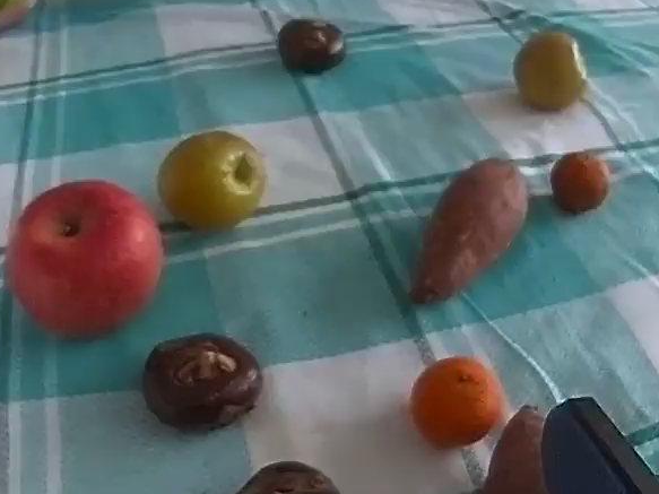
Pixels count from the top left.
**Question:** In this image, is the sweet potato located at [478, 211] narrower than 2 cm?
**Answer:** No

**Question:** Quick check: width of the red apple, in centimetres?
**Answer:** 6.5

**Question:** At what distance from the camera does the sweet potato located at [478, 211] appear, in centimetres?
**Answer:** 29.9

